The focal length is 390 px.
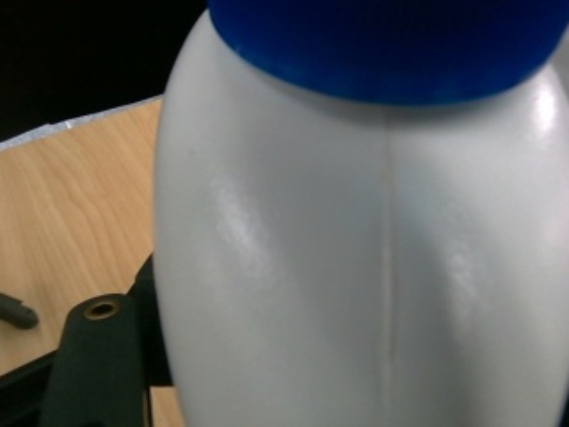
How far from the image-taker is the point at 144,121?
0.499m

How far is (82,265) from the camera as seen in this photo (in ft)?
1.174

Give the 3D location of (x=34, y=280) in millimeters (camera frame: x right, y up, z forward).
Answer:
(-226, -60, 348)

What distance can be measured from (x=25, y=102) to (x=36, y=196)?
808mm

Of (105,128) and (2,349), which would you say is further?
(105,128)

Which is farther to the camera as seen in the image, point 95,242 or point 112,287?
point 95,242

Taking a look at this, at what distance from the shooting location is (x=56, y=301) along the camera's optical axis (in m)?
0.335

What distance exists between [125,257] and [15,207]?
14.4 centimetres

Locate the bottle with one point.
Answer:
(372, 267)

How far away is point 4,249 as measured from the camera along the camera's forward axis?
36.7cm

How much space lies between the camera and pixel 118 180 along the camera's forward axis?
430 mm

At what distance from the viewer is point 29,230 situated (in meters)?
0.383

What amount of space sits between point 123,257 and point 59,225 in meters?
0.083

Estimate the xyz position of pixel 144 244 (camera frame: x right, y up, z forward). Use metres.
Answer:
(-0.135, -0.030, 0.374)

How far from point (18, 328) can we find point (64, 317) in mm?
34

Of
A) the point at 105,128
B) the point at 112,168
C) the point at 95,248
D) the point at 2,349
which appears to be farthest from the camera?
the point at 105,128

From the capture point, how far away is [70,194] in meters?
0.414

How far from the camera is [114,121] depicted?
498 millimetres
